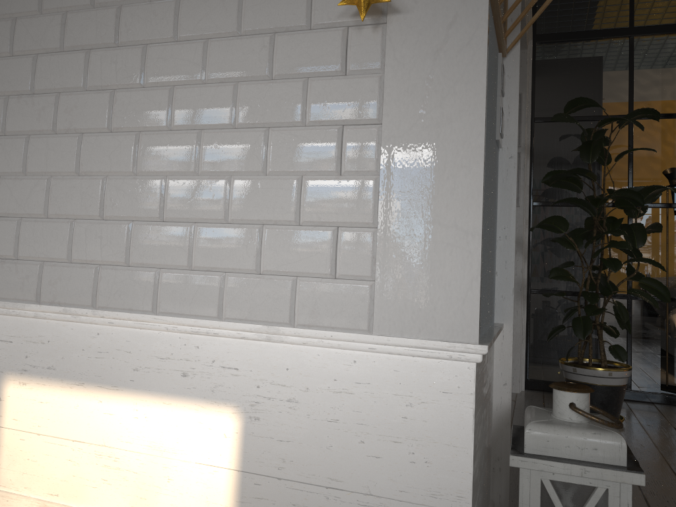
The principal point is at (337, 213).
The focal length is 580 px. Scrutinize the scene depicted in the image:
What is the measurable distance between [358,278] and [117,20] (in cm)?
99

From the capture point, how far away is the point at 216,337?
4.76 ft

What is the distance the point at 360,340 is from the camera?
4.28ft

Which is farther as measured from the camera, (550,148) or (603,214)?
(550,148)

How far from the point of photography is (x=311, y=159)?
1387 millimetres

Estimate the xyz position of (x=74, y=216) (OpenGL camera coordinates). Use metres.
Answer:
(-0.72, -0.01, -1.60)

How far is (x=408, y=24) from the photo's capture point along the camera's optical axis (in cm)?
134

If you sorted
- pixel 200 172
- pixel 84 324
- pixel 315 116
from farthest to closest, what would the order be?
pixel 84 324 → pixel 200 172 → pixel 315 116

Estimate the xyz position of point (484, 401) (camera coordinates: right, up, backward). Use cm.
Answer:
(37, -47, -146)

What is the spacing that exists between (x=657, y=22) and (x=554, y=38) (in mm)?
625

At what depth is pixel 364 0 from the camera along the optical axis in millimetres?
1313

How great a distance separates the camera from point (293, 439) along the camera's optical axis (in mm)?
1359

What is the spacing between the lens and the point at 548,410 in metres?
1.54

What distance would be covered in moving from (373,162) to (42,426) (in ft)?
3.80

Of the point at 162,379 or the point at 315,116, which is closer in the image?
the point at 315,116

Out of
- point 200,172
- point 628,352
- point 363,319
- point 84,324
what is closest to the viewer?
point 363,319

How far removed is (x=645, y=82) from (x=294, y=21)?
313 centimetres

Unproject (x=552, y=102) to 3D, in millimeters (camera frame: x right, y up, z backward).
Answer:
(1439, 745, -3924)

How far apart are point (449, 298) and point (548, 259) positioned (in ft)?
9.28

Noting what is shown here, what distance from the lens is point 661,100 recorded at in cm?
371

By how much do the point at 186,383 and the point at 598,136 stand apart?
2.77 metres

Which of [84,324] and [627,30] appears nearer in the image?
[84,324]

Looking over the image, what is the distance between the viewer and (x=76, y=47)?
1658 millimetres
